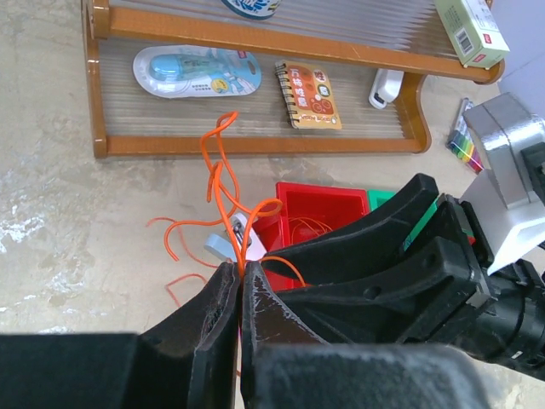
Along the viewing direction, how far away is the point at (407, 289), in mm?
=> The point at (407, 289) sits about 172 millimetres away.
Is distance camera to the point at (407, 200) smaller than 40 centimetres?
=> Yep
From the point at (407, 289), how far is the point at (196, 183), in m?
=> Estimated: 0.310 metres.
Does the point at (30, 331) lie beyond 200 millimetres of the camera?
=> Yep
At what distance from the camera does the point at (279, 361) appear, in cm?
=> Its depth is about 3.2 centimetres.
